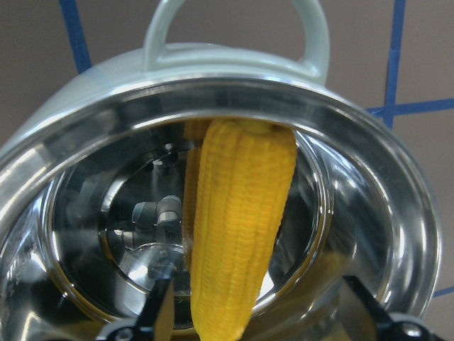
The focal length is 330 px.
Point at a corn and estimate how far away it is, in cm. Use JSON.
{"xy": [248, 158], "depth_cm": 16.4}
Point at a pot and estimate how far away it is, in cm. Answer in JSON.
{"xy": [74, 160], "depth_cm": 11.6}
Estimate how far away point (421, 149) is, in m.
0.307
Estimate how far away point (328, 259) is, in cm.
23.7
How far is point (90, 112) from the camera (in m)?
0.108
